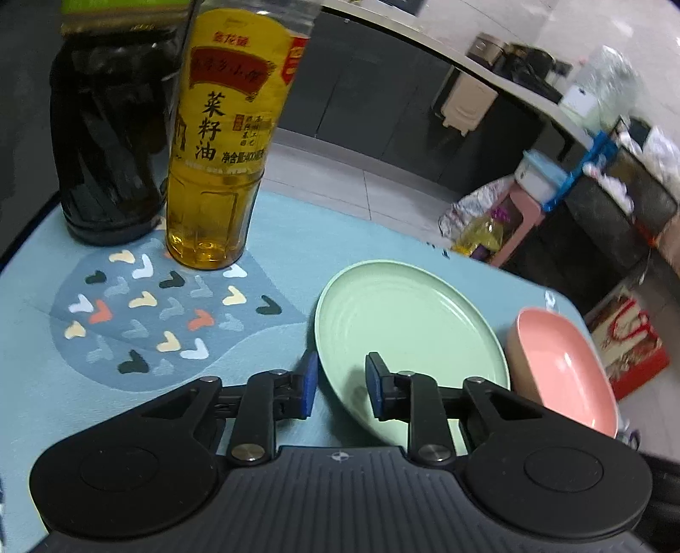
Say the depth of the spot at pixel (x=304, y=403). Give it in millimetres. No need to be exact.
About 106 mm.
Say the depth of the spot at pixel (x=429, y=262). Give it in millimetres. No need to be exact.
About 286 mm.
Say the depth of the spot at pixel (x=468, y=182). Give it in millimetres. No need to be exact.
About 1600 mm.
